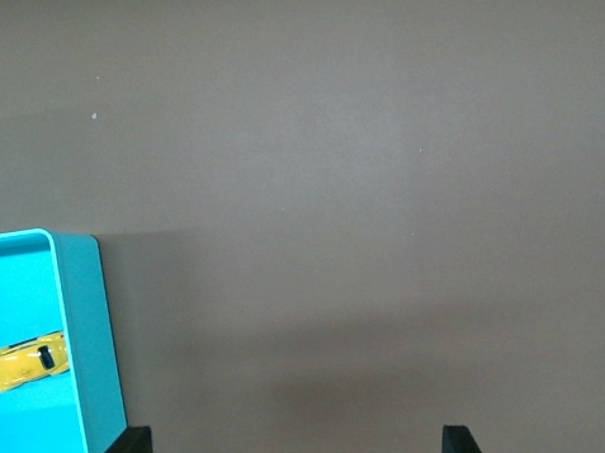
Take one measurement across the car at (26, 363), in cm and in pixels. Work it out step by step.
Actual size: about 4.4 cm
Edges: (19, 342), (32, 380)
Size in the image = sqrt((32 - 19)^2 + (380 - 342)^2) = 40 px
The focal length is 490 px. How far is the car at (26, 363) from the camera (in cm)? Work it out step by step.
Depth = focal length * actual size / size in the image = 490 * 4.4 / 40 = 53.9 cm
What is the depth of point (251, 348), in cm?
56.2
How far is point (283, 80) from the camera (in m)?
0.540
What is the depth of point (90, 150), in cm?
55.1
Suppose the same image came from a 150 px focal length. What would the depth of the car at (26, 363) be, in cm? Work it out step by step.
Depth = focal length * actual size / size in the image = 150 * 4.4 / 40 = 16.5 cm
